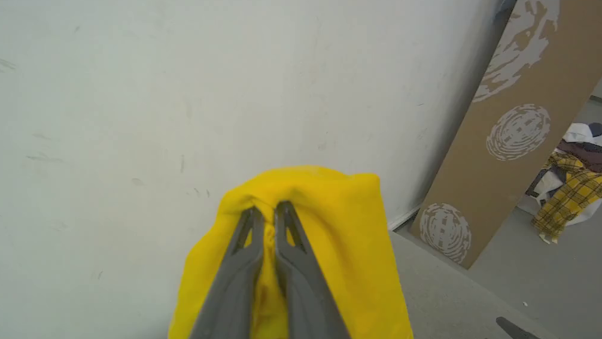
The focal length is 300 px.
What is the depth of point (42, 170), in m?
0.29
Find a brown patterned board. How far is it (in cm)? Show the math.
Location: (519, 113)
Endpoints: (488, 67), (572, 120)
Span in pixels = sqrt((572 - 488)**2 + (120 - 67)**2) = 99 px
Physical span ~ 22.5 cm
Depth = focal length * physical span / span in pixels = 300 * 22.5 / 99 = 68.2 cm
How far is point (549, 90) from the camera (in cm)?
66.7
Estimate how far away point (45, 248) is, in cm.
33.0
